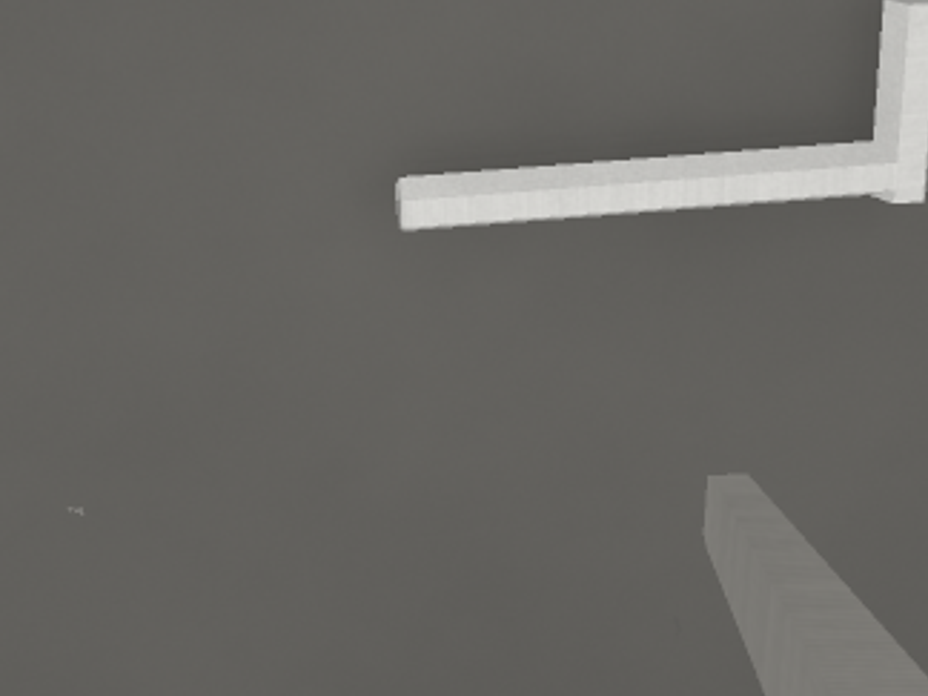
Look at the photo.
**How far left or right of the fingertips is the hex key at (723,173)?**
62 mm right

**How far forward is the hex key at (723,173), measured from the fingertips along where the gripper points?**
106 mm

